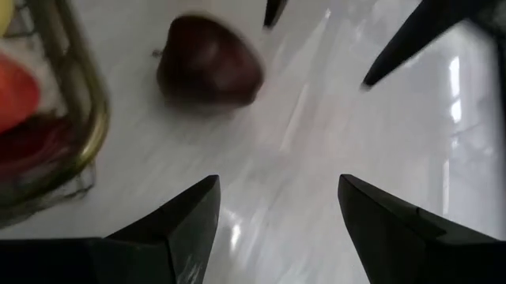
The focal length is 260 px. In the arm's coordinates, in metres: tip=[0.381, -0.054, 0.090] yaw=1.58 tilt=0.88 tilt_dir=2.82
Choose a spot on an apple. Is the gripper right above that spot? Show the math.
Apple: pixel (207, 67)
Going straight down, the gripper lands at: (225, 220)
Offset right in the image ~ -0.032 m
Offset up in the image ~ 0.083 m
Image right, in the arm's axes = (cos(yaw), sin(yaw)) = (cos(1.58), sin(1.58)) = (-0.009, 1.000)
Image up, in the arm's axes = (-sin(yaw), cos(yaw)) = (-1.000, -0.009)
Move = offset right * image right + offset up * image up = -0.032 * (-0.009, 1.000) + 0.083 * (-1.000, -0.009) = (-0.083, -0.033) m
New position = tip + move = (0.381, -0.054) + (-0.083, -0.033) = (0.298, -0.087) m
Distance to move = sqrt((-0.083)**2 + (-0.033)**2) = 0.089 m
Lined up (within 0.02 m)? 0.089 >= 0.02, so no
